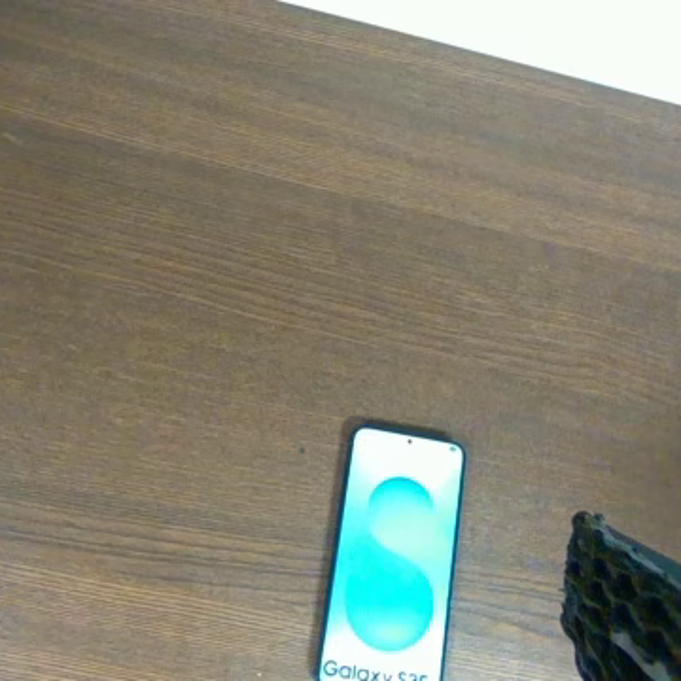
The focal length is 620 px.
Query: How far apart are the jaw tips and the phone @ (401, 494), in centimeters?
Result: Around 30.8 cm to the phone.
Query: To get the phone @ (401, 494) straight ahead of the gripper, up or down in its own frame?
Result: You'd move down.
